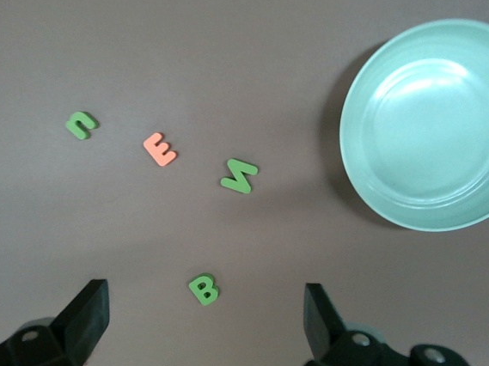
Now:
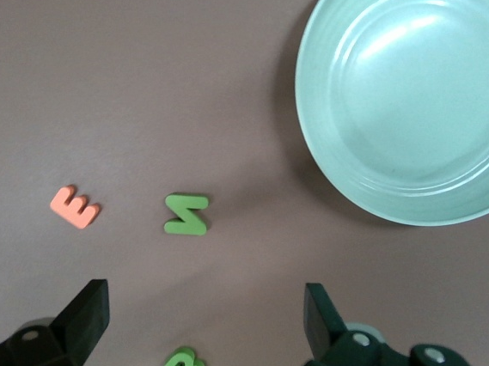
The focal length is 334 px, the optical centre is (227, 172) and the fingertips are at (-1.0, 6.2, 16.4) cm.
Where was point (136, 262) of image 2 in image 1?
[192, 201]
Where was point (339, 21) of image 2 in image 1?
[385, 68]
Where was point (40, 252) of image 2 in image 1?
[125, 175]
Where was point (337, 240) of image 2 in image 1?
[344, 228]
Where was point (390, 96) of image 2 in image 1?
[406, 131]
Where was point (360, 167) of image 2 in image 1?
[371, 176]
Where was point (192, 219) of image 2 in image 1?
[242, 180]
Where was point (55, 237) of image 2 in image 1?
[139, 168]
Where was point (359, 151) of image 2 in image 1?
[374, 165]
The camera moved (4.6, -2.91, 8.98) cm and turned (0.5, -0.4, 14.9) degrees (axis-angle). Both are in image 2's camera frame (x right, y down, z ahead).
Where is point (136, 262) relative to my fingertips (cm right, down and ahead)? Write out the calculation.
In image 1: (192, 201)
Lens distortion: small
Corrected for the turn = (192, 201) rotated by (-0.5, 0.4, -14.9) degrees = (203, 212)
Parallax in x = 203 − 136 = 67 px
Pixels from centre = 203 − 227 = -24 px
Depth = (focal length × move right − pixels from centre × move ahead) ÷ parallax = (334 × 4.6 − (-24) × 8.98) ÷ 67 = (1536.4 − (-215.52)) ÷ 67 = 1751.92 ÷ 67 = 26.1 cm
Right of the camera = (x − centre x) × depth ÷ focal length = (136 − 227) × 26.1 ÷ 334 = -7.1 cm
Down from the camera = (y − centre y) × depth ÷ focal length = (262 − 172) × 26.1 ÷ 334 = 7.0 cm
From the fingertips = (right, down, depth) − fingertips = (-7.1, 7.0, 26.1) − (-1.0, 6.2, 16.4) = (-6.1, 0.8, 9.7) cm
If I closed now, would that point be between the fingertips? no
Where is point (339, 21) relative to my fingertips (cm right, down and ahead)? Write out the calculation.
In image 1: (385, 68)
Lens distortion: small
Corrected for the turn = (385, 68) rotated by (-0.5, 0.4, -14.9) degrees = (356, 33)
Parallax in x = 356 − 339 = 17 px
Pixels from centre = 356 − 227 = 129 px
Depth = (focal length × move right − pixels from centre × move ahead) ÷ parallax = (334 × 4.6 − 129 × 8.98) ÷ 17 = (1536.4 − 1158.42) ÷ 17 = 377.98 ÷ 17 = 22.2 cm
Right of the camera ≈ 7.4 cm
Down from the camera ≈ -10.2 cm
From the fingertips = (right, down, depth) − fingertips = (7.4, -10.2, 22.2) − (-1.0, 6.2, 16.4) = (8.4, -16.4, 5.8) cm
If I closed now, would that point be between the fingertips? no
